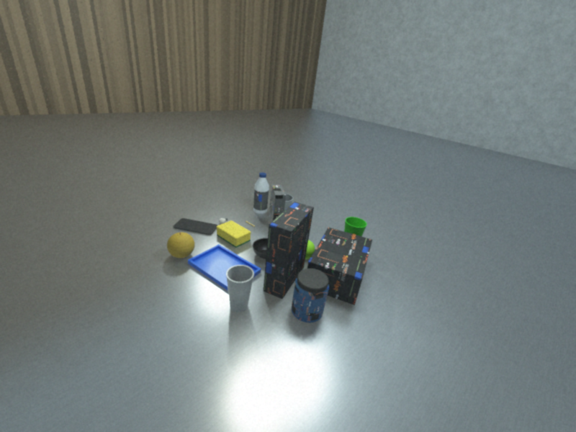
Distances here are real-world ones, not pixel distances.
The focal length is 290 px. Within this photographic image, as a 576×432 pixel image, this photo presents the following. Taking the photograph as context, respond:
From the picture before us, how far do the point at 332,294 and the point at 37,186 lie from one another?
132.5 cm

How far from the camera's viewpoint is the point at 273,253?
29.37 inches

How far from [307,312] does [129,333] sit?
0.416 m

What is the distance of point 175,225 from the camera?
106.0 cm

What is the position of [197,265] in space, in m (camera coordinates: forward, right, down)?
(0.866, -0.273, 0.149)

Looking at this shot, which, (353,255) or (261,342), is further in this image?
(353,255)

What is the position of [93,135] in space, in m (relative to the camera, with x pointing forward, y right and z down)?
(2.001, -1.361, -0.566)

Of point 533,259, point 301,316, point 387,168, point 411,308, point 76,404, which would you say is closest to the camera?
point 76,404

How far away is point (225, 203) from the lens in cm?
128.6

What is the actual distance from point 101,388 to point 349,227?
79.7cm

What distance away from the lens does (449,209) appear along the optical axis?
151.2 centimetres

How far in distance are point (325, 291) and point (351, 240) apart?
0.279 meters

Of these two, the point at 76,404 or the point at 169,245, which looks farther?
the point at 169,245

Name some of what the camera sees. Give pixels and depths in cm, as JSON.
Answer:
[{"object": "jar", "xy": [309, 295], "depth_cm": 68.7}, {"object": "tray", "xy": [219, 263], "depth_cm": 90.1}, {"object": "box", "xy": [342, 263], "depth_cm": 81.6}]

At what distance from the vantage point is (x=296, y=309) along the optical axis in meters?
0.728

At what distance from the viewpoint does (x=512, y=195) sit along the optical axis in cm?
182.7

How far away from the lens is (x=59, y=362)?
1.891 feet

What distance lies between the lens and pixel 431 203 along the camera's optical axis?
5.106 ft
